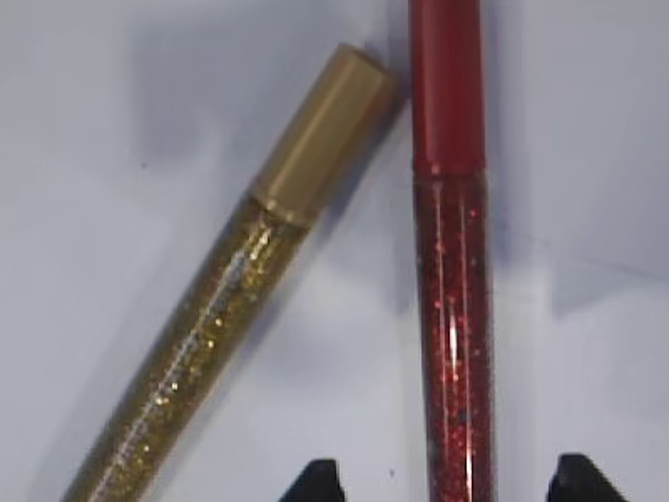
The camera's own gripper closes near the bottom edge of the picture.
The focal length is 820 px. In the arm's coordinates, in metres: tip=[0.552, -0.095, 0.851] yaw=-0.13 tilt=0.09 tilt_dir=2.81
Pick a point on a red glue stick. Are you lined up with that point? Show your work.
Red glue stick: pixel (455, 325)
Where the gripper would land: (457, 349)
Error right in the image ≈ -0.001 m
Error up in the image ≈ 0.005 m
Image right, in the arm's axes = (cos(yaw), sin(yaw)) = (cos(-0.13), sin(-0.13)) = (0.992, -0.130)
Image up, in the arm's axes = (-sin(yaw), cos(yaw)) = (0.130, 0.992)
Move = error right × image right + error up × image up = -0.001 × (0.992, -0.130) + 0.005 × (0.130, 0.992) = (0.000, 0.005) m
Target = tip + move = (0.552, -0.095) + (0.000, 0.005) = (0.552, -0.090) m
Length of the move = √(0.000² + 0.005²) = 0.005 m
Lined up (within 0.02 m)? 0.005 < 0.02, so yes
